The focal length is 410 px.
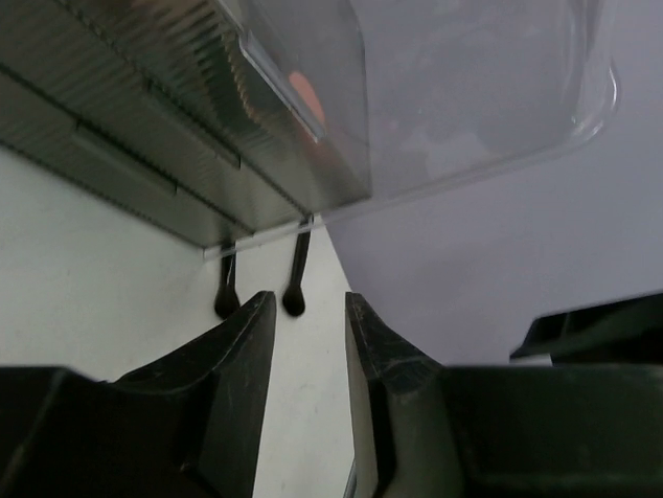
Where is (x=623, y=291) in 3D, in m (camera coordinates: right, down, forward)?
(0.436, 0.063, 0.614)

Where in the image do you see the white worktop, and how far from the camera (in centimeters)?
(81, 271), 24.7 centimeters

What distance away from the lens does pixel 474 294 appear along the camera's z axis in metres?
0.68

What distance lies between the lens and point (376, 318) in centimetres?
11.1

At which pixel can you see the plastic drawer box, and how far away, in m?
[185,125], 0.215 m

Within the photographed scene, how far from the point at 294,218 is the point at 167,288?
110 millimetres

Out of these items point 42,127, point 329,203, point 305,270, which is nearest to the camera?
point 42,127

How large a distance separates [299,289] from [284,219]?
176 millimetres

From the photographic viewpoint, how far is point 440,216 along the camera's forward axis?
0.64 m

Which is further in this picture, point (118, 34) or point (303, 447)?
point (303, 447)

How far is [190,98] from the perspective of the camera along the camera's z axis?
0.653 feet

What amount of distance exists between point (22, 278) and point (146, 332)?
0.283ft

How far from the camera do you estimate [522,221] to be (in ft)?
2.02

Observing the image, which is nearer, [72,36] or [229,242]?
[72,36]

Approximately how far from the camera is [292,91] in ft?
0.65

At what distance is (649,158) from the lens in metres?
0.54

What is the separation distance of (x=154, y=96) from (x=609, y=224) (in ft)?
2.02

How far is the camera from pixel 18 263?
21.5 cm

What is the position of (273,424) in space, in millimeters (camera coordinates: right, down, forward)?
(-55, 166, 385)
